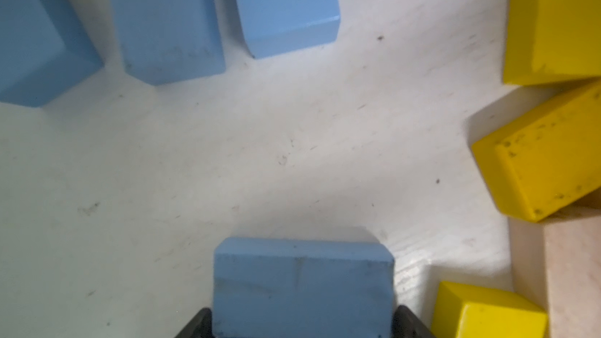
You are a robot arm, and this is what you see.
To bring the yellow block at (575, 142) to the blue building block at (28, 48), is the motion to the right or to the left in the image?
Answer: left
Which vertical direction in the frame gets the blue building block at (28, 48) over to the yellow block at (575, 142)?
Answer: down
